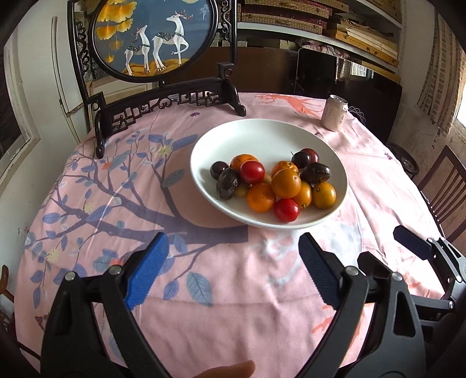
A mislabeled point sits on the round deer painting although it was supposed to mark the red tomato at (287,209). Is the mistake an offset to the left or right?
left

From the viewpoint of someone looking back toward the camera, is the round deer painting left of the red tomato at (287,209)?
no

